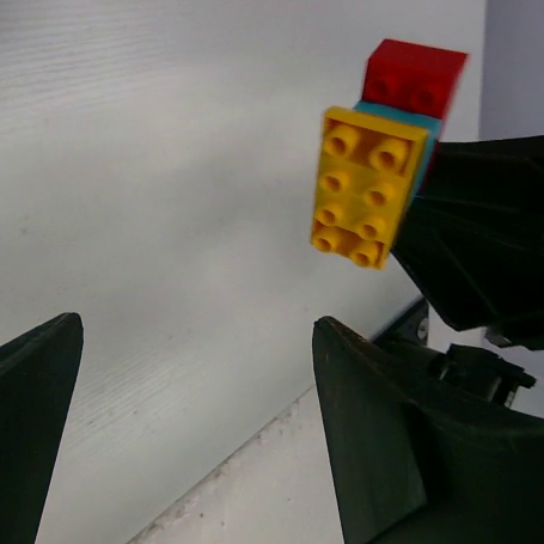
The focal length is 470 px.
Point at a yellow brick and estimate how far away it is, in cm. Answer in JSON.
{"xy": [371, 156], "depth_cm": 14.9}
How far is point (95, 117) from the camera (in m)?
0.269
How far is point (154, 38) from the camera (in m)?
0.282
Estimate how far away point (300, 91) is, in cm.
37.4
